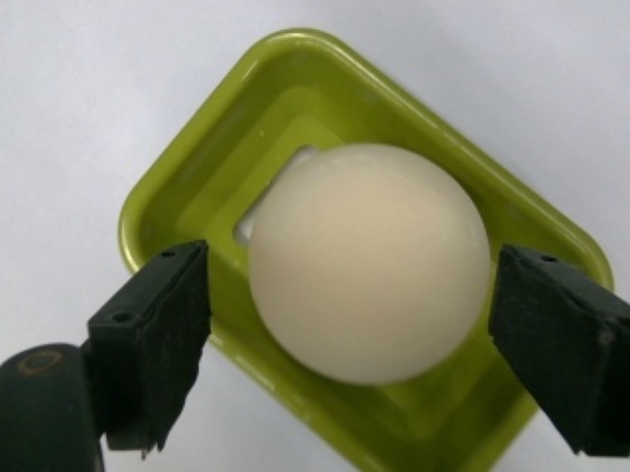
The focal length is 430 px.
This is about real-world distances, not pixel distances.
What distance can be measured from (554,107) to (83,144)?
17.4cm

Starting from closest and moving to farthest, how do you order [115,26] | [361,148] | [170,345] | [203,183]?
[170,345] → [361,148] → [203,183] → [115,26]

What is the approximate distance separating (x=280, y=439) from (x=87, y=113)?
0.141 meters

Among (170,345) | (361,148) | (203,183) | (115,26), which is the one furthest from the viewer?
(115,26)

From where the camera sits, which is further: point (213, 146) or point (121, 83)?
point (121, 83)

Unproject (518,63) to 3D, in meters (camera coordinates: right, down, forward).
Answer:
(0.074, -0.062, 0.155)

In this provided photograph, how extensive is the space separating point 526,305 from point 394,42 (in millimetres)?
112

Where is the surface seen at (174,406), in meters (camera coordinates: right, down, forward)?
(-0.025, 0.030, 0.075)

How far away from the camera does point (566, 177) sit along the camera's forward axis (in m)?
0.153

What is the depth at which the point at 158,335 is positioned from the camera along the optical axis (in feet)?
0.220

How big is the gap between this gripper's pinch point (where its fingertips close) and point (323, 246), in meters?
0.006

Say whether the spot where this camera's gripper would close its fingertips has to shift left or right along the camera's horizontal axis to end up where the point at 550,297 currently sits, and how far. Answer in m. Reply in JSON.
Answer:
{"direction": "right", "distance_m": 0.035}

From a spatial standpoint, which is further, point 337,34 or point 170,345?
point 337,34

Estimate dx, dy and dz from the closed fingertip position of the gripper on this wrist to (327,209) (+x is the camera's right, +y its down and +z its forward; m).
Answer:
(-0.004, -0.013, 0.000)

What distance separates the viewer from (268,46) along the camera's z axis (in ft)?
0.411

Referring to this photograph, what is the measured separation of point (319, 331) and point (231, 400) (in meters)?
0.062

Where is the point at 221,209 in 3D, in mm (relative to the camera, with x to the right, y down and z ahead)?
(-33, -9, 149)

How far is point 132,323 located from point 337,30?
13.5 cm

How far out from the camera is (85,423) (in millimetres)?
50

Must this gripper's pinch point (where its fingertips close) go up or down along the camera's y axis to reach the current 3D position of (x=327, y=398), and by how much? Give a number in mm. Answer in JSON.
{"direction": "down", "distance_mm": 41}

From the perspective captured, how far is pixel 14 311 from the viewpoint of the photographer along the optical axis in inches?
6.26

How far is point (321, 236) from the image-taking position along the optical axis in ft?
0.367

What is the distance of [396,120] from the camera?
12.9 centimetres

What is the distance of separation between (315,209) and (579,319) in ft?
0.209

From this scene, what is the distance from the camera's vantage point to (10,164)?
16.2 centimetres

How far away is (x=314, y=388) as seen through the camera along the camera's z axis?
0.125 meters
